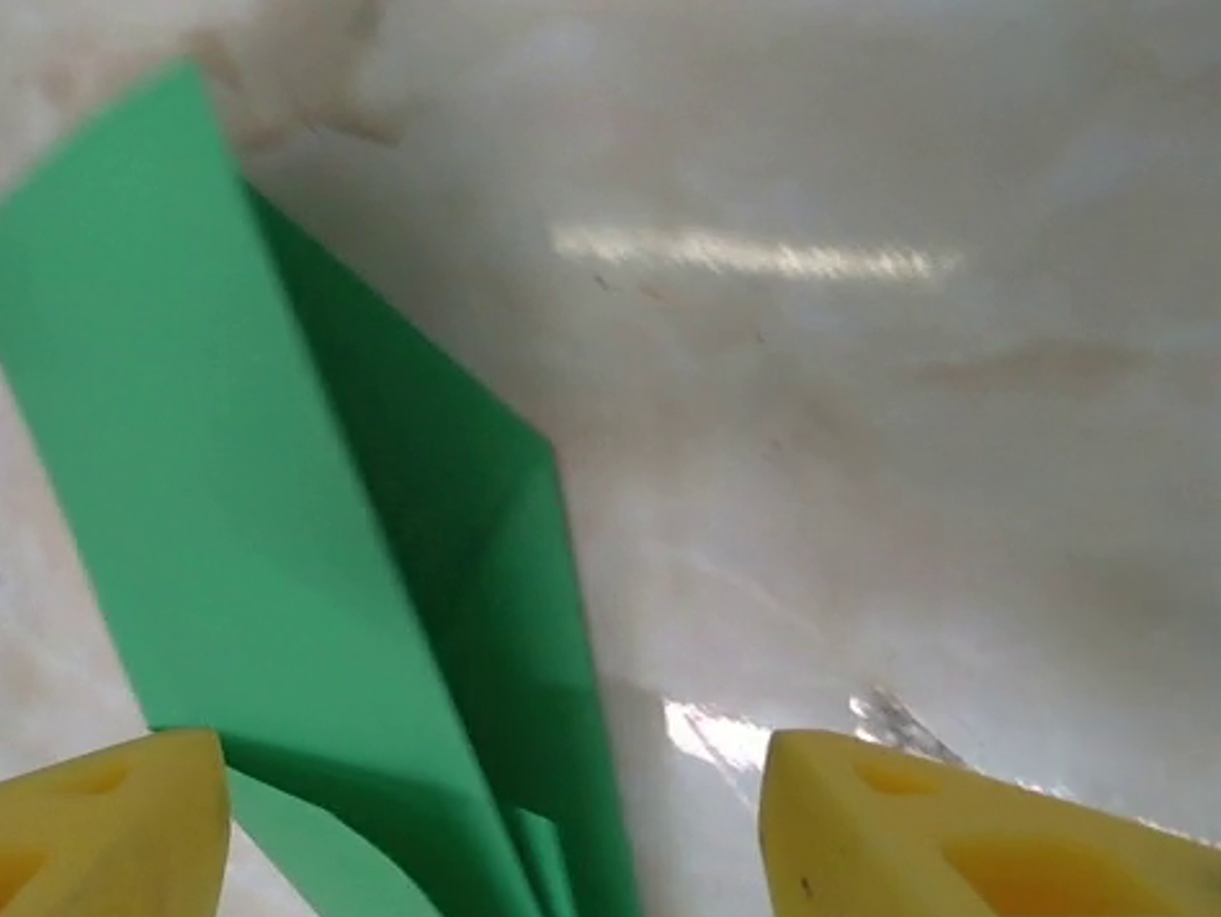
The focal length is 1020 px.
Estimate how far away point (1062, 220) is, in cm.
11.2
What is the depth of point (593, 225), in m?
0.138
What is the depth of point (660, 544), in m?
0.139
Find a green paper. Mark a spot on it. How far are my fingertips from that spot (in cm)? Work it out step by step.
Where the fingertips would meet: at (497, 777), depth ~ 9.3 cm
Green paper: at (320, 531), depth ~ 12.9 cm
Ahead = object depth - fingertip depth = 12.9 - 9.3 = 3.6 cm
Right of the fingertips ~ -2.2 cm
Down from the fingertips ~ -1.8 cm
Straight-line distance = sqrt(ahead**2 + right**2 + down**2) = sqrt(3.6**2 + (-2.2)**2 + (-1.8)**2) = 4.6 cm
